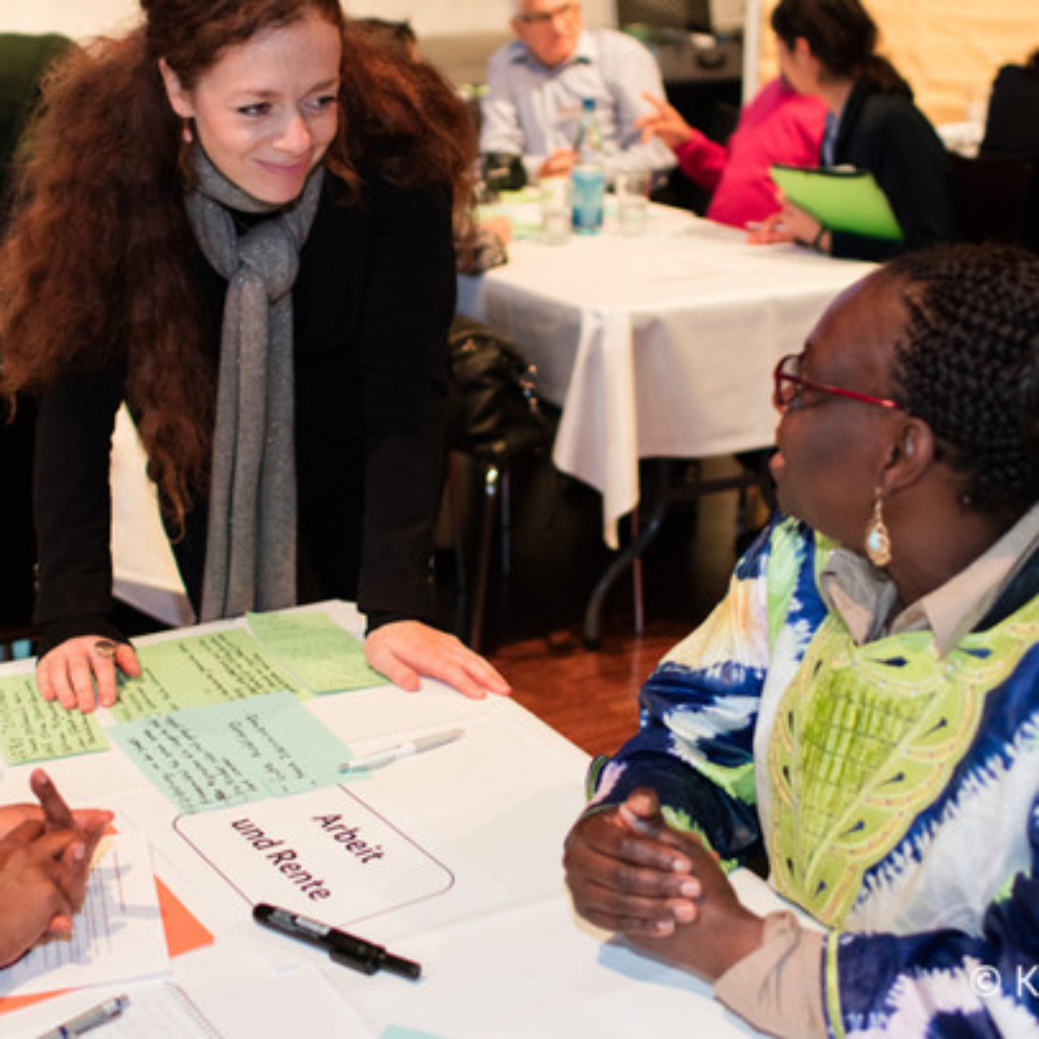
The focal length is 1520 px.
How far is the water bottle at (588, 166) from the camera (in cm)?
423.8
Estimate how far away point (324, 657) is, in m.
1.689
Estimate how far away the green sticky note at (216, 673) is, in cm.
163.0
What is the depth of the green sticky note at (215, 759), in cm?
145.0
